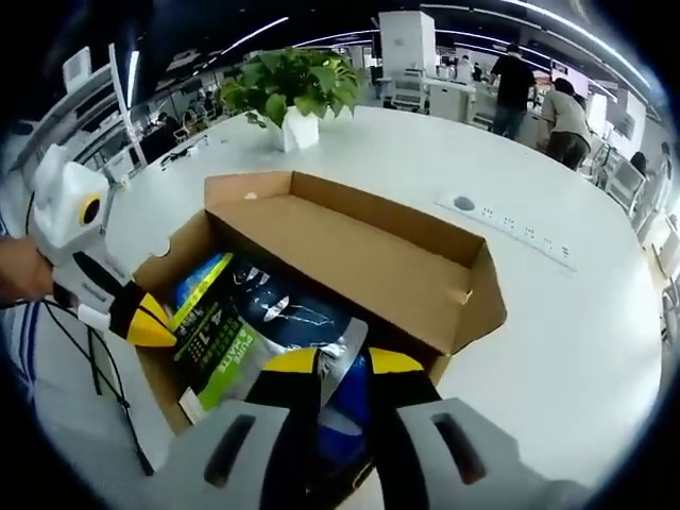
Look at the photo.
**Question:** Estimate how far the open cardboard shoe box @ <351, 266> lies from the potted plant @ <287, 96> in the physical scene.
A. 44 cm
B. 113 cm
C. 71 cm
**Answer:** A

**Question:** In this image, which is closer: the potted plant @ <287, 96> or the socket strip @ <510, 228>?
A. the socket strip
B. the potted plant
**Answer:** A

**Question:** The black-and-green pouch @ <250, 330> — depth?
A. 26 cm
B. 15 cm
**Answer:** B

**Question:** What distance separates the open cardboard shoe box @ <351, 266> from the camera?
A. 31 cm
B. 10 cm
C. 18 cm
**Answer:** C

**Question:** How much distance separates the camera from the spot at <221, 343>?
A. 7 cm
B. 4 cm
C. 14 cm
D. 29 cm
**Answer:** C

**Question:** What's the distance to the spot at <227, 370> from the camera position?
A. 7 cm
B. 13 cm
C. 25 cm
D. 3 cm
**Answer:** B

